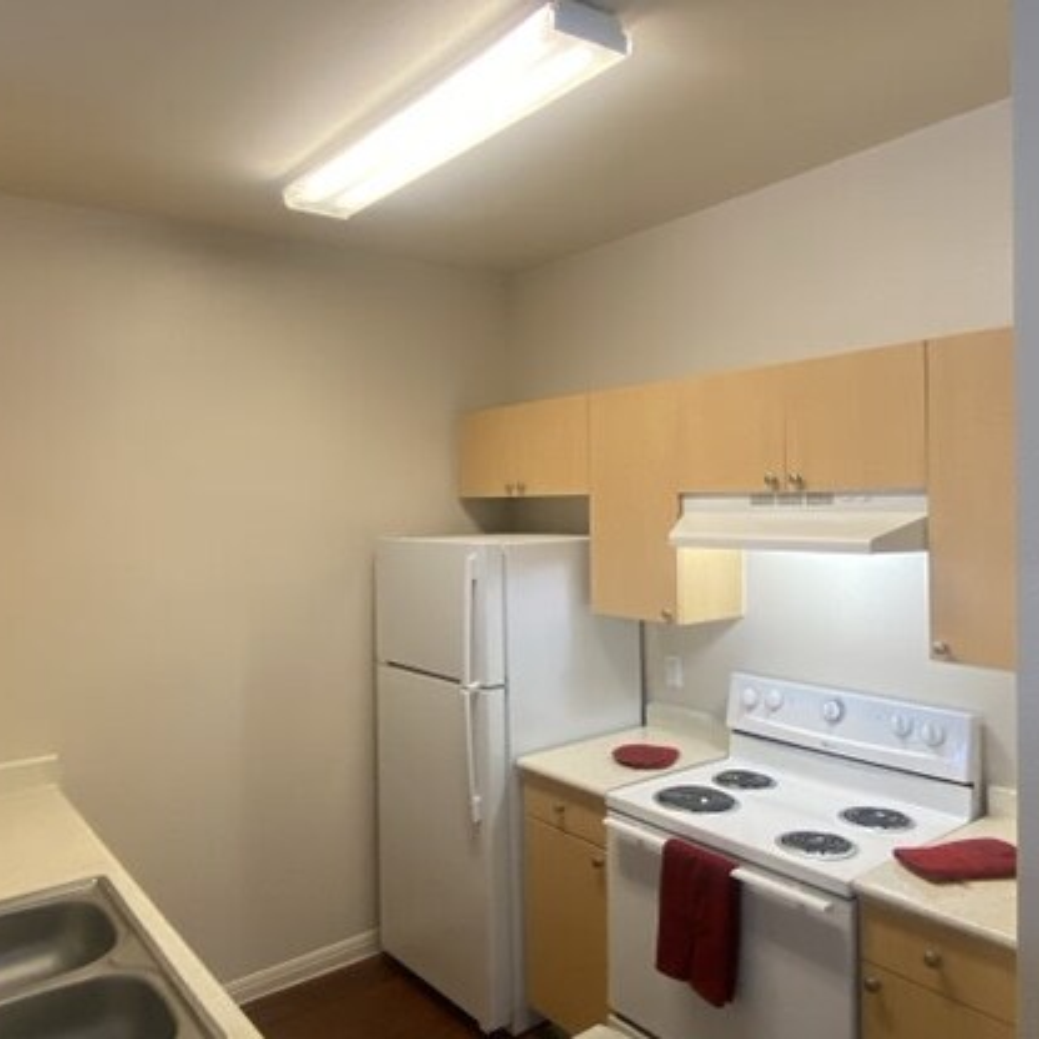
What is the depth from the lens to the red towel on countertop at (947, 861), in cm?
203.9
